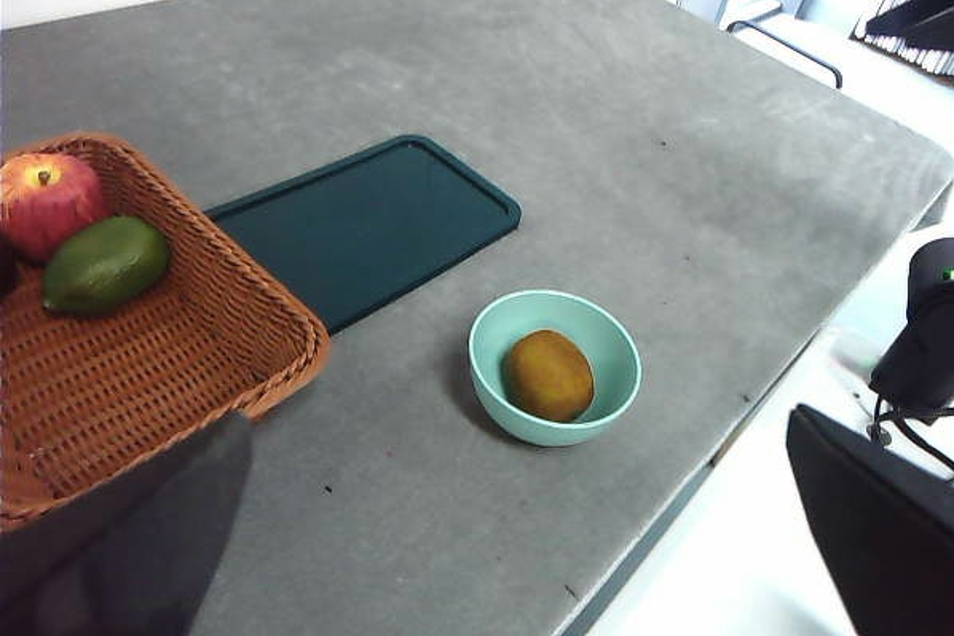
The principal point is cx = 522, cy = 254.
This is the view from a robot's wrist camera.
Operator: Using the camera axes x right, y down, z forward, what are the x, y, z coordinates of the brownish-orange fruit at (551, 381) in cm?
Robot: [1.9, 8.6, 49.0]
